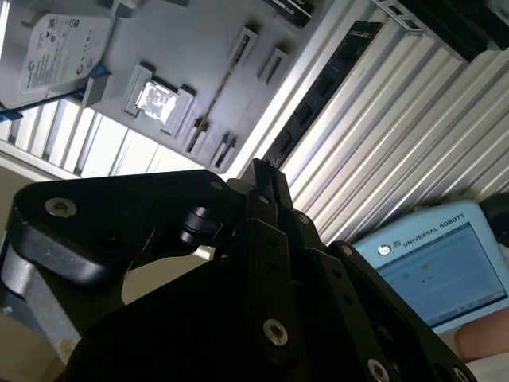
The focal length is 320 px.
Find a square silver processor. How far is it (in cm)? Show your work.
Location: (156, 101)
Opposite edges: (141, 93), (172, 109)
Span in the image = sqrt((172 - 141)**2 + (109 - 93)**2) = 35 px
Actual span ~ 3.6 cm
Distance from the camera = focal length * actual span / span in the image = 320 * 3.6 / 35 = 32.9 cm
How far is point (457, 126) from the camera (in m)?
0.364
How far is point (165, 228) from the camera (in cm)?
9.6
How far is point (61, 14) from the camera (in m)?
0.220
